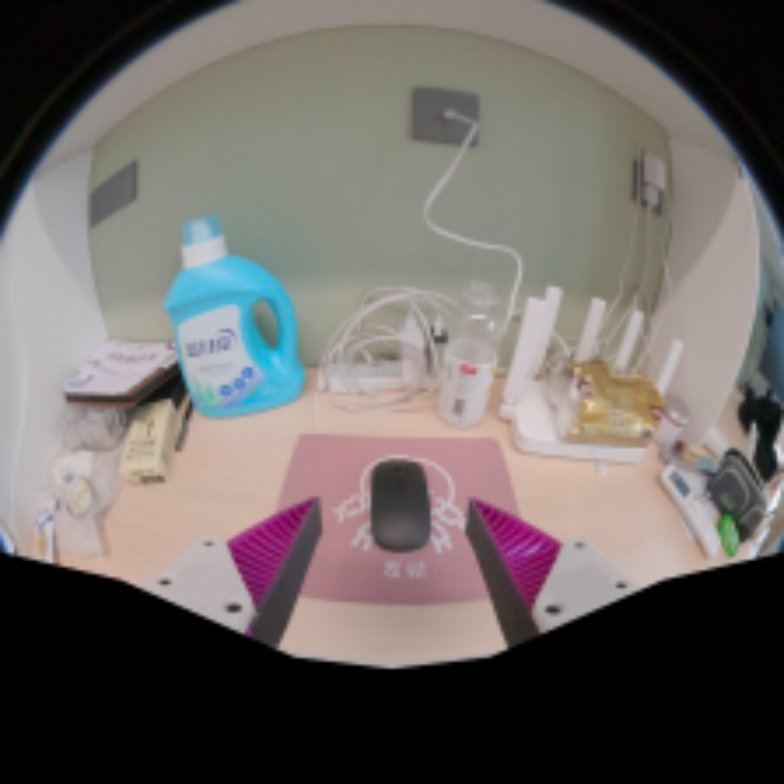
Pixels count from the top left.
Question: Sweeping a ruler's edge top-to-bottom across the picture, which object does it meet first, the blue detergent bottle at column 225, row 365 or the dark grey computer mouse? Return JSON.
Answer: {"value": "the blue detergent bottle"}

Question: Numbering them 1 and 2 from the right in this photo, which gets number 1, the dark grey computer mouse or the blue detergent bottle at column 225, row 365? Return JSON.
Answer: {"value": "the dark grey computer mouse"}

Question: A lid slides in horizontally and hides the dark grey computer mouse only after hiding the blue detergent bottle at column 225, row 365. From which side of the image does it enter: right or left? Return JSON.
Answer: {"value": "left"}

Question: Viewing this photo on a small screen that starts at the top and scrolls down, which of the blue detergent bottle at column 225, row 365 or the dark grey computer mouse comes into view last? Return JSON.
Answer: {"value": "the dark grey computer mouse"}

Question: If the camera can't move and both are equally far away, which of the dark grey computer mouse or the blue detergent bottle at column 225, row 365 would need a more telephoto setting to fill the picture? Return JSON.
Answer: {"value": "the dark grey computer mouse"}

